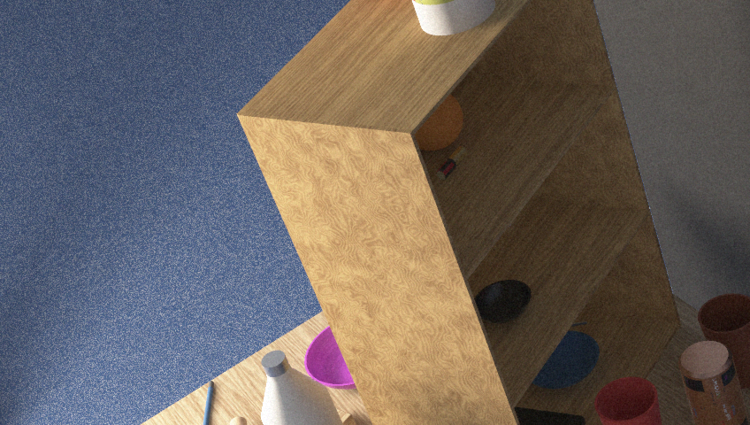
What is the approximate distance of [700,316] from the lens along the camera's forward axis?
1.988 m

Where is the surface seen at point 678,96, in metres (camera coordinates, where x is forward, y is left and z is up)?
(2.393, -0.464, 0.178)

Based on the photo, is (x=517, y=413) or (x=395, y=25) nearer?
(x=395, y=25)

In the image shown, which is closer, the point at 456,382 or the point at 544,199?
the point at 456,382

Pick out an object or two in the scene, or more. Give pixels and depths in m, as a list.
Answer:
- bowl [569, 361]: 2.146 m
- can [712, 384]: 1.887 m

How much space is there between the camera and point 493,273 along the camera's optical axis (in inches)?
80.05

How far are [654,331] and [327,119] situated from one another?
68.9 cm

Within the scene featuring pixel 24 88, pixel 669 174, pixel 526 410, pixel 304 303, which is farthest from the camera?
pixel 24 88

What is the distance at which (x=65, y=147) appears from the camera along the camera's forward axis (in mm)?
5130

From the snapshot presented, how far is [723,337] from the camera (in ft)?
6.415

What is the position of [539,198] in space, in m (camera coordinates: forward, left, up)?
(2.133, -0.223, 0.019)

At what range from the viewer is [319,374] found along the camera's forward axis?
228.0 centimetres

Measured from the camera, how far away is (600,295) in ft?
7.197

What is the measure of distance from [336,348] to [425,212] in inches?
27.27

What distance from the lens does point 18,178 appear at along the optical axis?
5.063 metres

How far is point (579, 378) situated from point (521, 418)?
94mm

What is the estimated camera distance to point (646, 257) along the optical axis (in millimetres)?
2090

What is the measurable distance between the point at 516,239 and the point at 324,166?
1.443 ft
